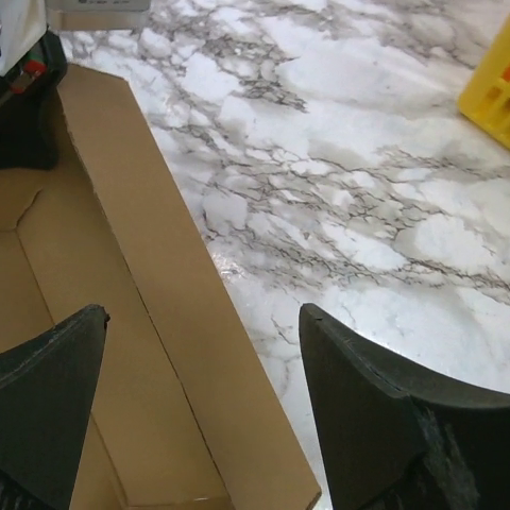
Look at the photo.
Identify the one nearer the gripper fingertips: the yellow basket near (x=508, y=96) or the cardboard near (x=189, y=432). -> cardboard
